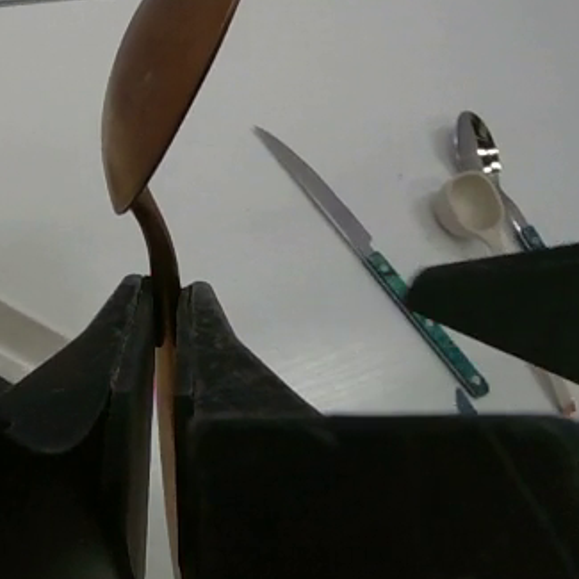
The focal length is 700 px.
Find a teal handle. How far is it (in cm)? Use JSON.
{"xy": [380, 268], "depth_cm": 46.7}
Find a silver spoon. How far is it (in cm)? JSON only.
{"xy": [474, 150], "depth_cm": 51.6}
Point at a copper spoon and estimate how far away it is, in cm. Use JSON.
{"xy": [175, 34], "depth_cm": 9.2}
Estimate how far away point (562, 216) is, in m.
0.542
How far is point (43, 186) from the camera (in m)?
0.431
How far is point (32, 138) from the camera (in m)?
0.444
